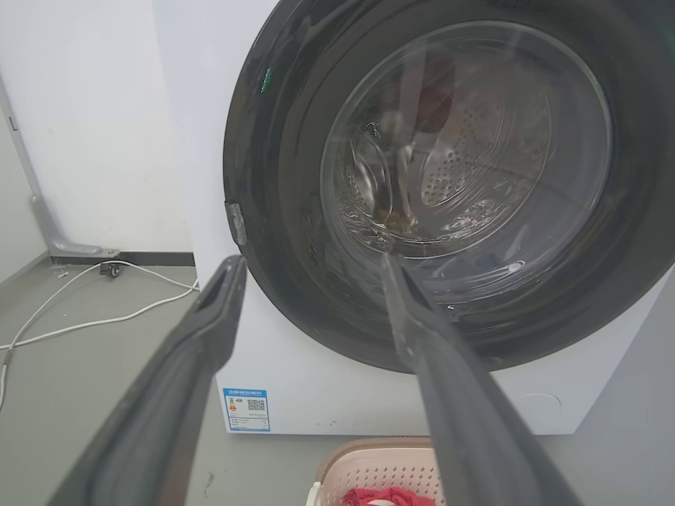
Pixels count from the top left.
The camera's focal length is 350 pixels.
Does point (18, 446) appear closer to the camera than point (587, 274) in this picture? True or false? False.
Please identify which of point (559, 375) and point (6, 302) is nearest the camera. Point (559, 375) is closest.
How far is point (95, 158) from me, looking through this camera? Depth: 0.992 m.
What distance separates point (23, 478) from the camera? It's 0.570 m away.
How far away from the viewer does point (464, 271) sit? I'd estimate 0.473 m.
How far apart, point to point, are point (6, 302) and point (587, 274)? Best guess: 1.444 m.
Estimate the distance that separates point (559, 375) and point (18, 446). They're about 0.974 m apart.
